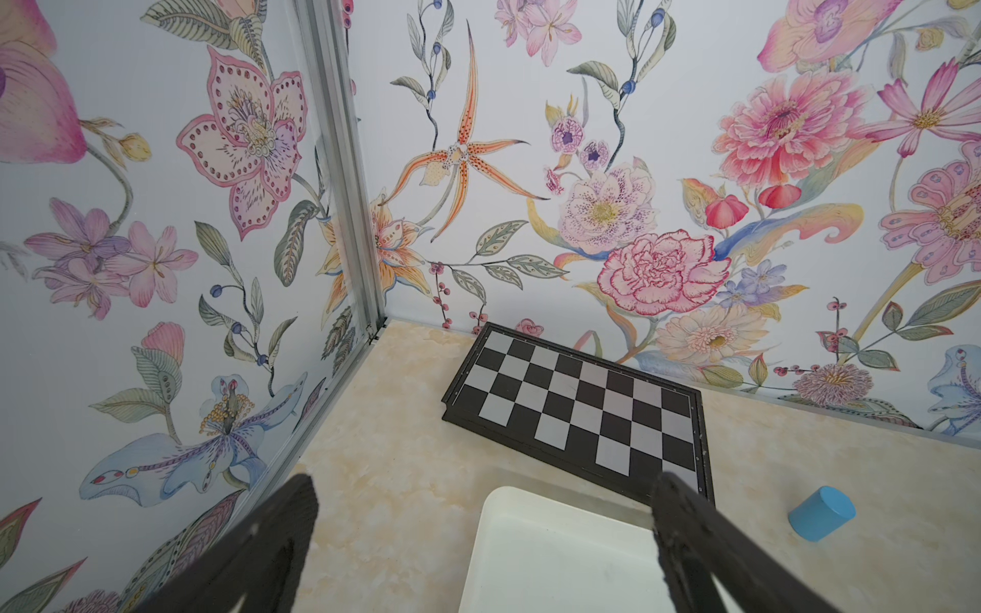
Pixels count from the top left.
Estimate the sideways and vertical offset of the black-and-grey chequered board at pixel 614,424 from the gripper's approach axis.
15.8 centimetres to the right; 23.1 centimetres down.
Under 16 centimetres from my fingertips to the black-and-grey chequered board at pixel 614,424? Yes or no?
No.
